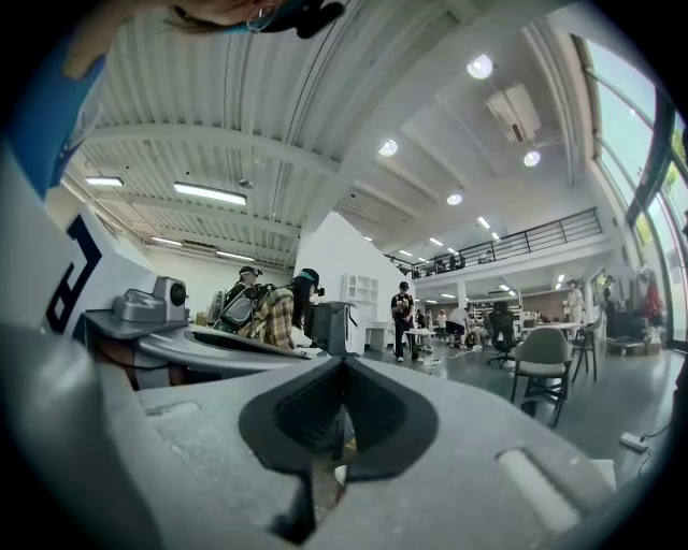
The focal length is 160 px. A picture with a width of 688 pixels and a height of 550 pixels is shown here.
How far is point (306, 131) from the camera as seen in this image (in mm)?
1283

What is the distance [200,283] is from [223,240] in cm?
163.3

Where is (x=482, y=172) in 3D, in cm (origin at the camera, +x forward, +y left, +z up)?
(418.7, -484.7, 376.9)

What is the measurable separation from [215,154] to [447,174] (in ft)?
22.060

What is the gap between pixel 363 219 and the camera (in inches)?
301.07

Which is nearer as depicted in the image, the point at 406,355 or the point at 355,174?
the point at 355,174

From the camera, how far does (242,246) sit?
13.474 ft

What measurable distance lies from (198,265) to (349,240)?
15.689ft

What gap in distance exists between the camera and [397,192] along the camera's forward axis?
621.9 centimetres

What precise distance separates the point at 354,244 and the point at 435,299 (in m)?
5.214

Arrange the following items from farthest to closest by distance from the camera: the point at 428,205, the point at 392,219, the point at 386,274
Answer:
the point at 392,219, the point at 428,205, the point at 386,274

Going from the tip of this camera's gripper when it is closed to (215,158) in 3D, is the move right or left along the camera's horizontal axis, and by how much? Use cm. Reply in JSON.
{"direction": "left", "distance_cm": 165.4}

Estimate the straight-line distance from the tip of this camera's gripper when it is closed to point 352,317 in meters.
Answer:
2.545

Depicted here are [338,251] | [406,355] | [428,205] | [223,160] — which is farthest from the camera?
[428,205]

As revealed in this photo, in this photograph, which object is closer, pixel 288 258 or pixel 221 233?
pixel 221 233

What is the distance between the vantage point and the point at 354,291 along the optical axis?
154.02 inches

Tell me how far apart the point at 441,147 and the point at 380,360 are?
6248 millimetres

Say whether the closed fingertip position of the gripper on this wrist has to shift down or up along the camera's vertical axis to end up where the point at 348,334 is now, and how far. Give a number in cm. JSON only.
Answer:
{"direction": "down", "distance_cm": 84.9}

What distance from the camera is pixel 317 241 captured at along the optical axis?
368.4 centimetres

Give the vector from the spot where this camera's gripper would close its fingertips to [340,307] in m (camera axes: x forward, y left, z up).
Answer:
(2.368, 0.091, -0.415)

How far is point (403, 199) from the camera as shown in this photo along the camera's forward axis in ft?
21.370

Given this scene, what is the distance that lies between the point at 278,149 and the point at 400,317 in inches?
128.22

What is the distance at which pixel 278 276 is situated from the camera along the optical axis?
5162 mm

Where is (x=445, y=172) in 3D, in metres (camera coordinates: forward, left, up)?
(4.763, -3.597, 3.831)

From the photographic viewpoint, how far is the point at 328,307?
2.450m

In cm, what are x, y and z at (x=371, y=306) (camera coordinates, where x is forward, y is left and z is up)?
(414.6, -64.3, -75.9)

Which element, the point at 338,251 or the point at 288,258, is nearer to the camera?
the point at 338,251
